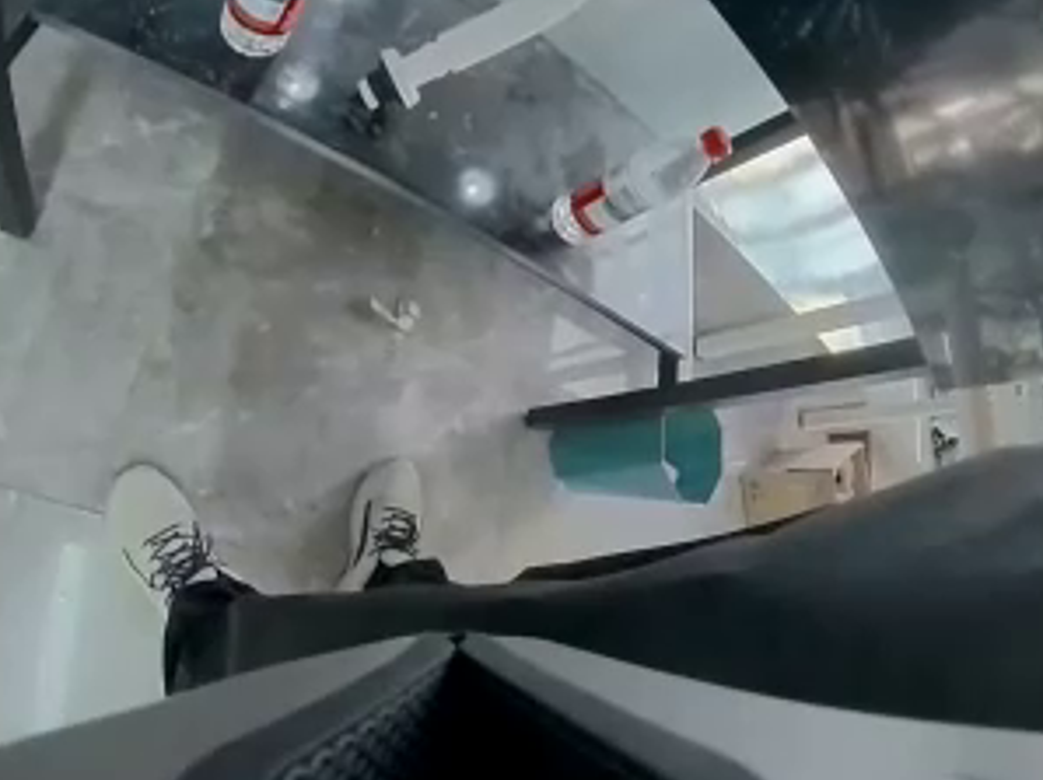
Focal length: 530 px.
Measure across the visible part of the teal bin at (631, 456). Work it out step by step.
Physical span ~ 32.1 cm
Edge pixels: (551, 454), (719, 454)
Span in the image = 719 - 551 = 168 px
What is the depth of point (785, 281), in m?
1.253
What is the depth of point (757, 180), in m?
0.977
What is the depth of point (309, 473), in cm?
76.4
